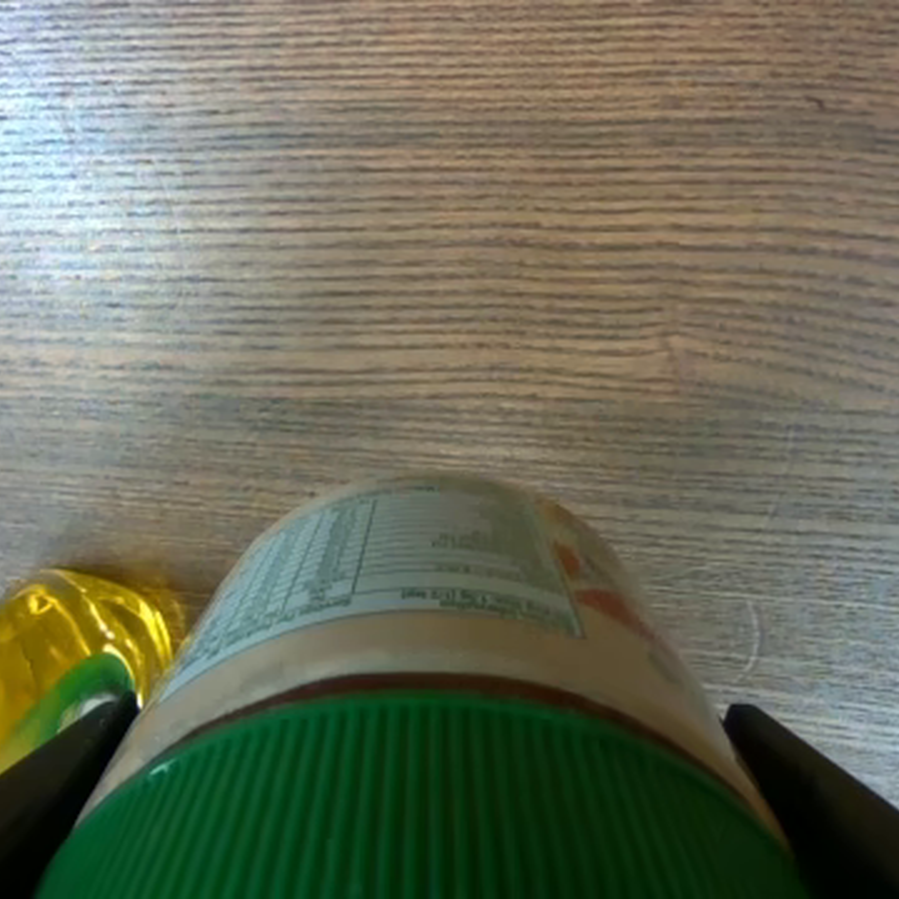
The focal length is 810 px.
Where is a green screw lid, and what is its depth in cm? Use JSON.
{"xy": [403, 790], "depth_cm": 5.5}
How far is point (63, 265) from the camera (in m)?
0.178
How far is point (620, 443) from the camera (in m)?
0.172
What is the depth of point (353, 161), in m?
0.163
